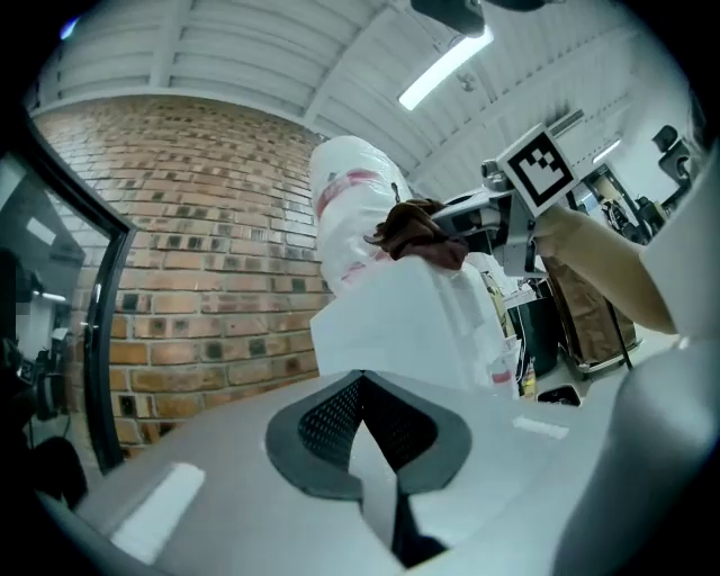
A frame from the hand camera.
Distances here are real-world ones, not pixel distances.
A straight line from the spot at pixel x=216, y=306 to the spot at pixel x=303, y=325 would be 241 millimeters long.
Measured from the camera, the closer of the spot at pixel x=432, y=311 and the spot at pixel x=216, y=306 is the spot at pixel x=432, y=311.
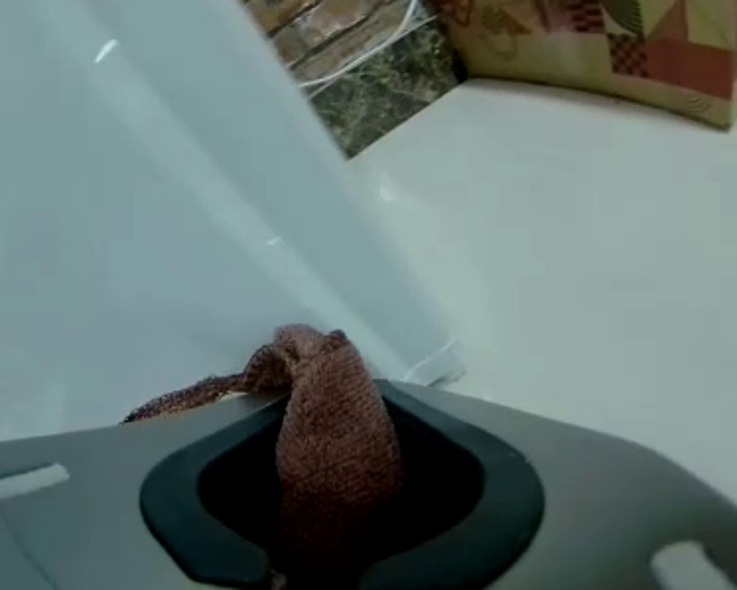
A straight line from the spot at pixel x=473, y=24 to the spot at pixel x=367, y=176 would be 273 millimeters long.
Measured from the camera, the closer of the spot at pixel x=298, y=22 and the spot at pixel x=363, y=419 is the spot at pixel x=363, y=419.
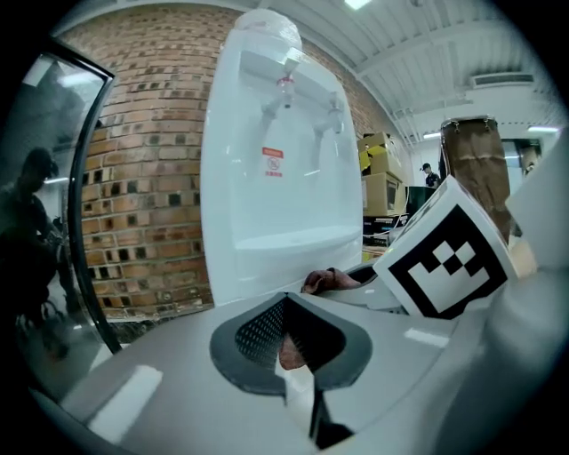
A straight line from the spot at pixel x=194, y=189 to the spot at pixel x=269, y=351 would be 525 millimeters long.
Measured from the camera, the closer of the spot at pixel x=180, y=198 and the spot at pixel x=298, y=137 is the spot at pixel x=298, y=137.
